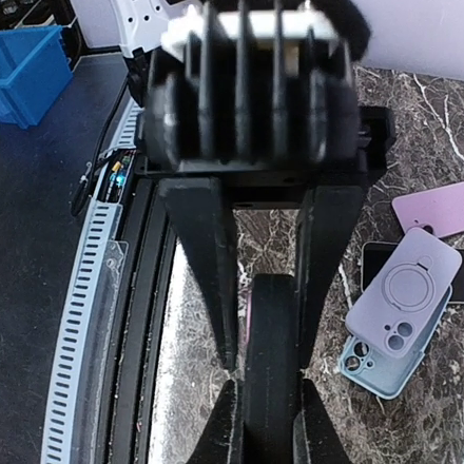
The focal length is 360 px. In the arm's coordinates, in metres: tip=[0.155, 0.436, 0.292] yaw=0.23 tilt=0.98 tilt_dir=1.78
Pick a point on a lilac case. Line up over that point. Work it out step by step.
Lilac case: at (400, 301)
Where the gripper would land: (261, 402)
Offset right in the image ≈ 0.145 m
Offset up in the image ≈ 0.097 m
Image right, in the arm's axes = (cos(yaw), sin(yaw)) = (cos(0.23), sin(0.23)) = (0.974, 0.228)
Image up, in the arm's axes = (-sin(yaw), cos(yaw)) = (-0.228, 0.974)
Move = offset right × image right + offset up × image up = 0.145 × (0.974, 0.228) + 0.097 × (-0.228, 0.974) = (0.119, 0.128) m
Target = tip + move = (0.155, 0.436) + (0.119, 0.128) = (0.274, 0.564) m
Length of the move = √(0.119² + 0.128²) = 0.175 m
Lined up before moving (within 0.02 m)? 0.175 ≥ 0.02, so no
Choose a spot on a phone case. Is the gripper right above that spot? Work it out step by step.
Phone case: at (381, 374)
Where the gripper would land: (261, 402)
Offset right in the image ≈ 0.125 m
Offset up in the image ≈ 0.023 m
Image right, in the arm's axes = (cos(yaw), sin(yaw)) = (cos(0.23), sin(0.23)) = (0.974, 0.228)
Image up, in the arm's axes = (-sin(yaw), cos(yaw)) = (-0.228, 0.974)
Move = offset right × image right + offset up × image up = 0.125 × (0.974, 0.228) + 0.023 × (-0.228, 0.974) = (0.117, 0.051) m
Target = tip + move = (0.155, 0.436) + (0.117, 0.051) = (0.272, 0.487) m
Length of the move = √(0.117² + 0.051²) = 0.128 m
Lined up (within 0.02 m)? 0.128 ≥ 0.02, so no
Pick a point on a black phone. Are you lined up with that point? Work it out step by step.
Black phone: at (377, 253)
Where the gripper would land: (261, 402)
Offset right in the image ≈ 0.133 m
Offset up in the image ≈ 0.162 m
Image right, in the arm's axes = (cos(yaw), sin(yaw)) = (cos(0.23), sin(0.23)) = (0.974, 0.228)
Image up, in the arm's axes = (-sin(yaw), cos(yaw)) = (-0.228, 0.974)
Move = offset right × image right + offset up × image up = 0.133 × (0.974, 0.228) + 0.162 × (-0.228, 0.974) = (0.093, 0.188) m
Target = tip + move = (0.155, 0.436) + (0.093, 0.188) = (0.248, 0.624) m
Length of the move = √(0.093² + 0.188²) = 0.210 m
Lined up (within 0.02 m)? 0.210 ≥ 0.02, so no
